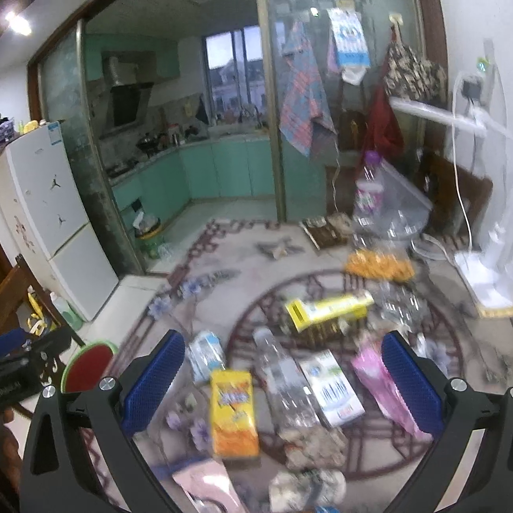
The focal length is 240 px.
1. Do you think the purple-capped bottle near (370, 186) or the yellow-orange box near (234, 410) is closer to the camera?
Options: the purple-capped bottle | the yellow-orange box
the yellow-orange box
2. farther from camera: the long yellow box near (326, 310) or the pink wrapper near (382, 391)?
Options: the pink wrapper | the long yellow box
the long yellow box
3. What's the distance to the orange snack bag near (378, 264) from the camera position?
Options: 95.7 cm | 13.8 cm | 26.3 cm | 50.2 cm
50.2 cm
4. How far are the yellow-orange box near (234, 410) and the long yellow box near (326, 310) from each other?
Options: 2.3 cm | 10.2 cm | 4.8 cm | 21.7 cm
21.7 cm
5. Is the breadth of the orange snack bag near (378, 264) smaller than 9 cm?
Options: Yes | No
Yes
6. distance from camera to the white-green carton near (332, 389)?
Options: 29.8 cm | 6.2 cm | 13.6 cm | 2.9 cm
29.8 cm
